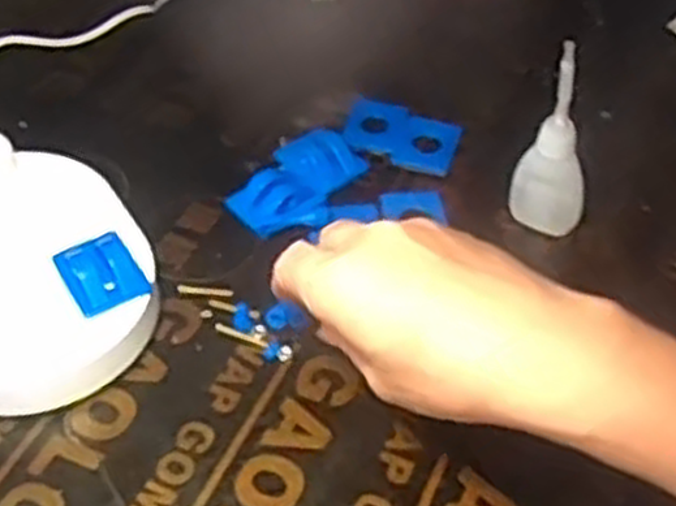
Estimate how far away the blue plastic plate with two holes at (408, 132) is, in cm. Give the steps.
Edges: (346, 118), (455, 155)
Real size ≈ 6.6 cm
Size in the image = √((455 - 346)² + (155 - 118)²) = 115 px
Focal length ≈ 1020 px
Depth = focal length × real size / size in the image = 1020 × 6.6 / 115 = 58.5 cm
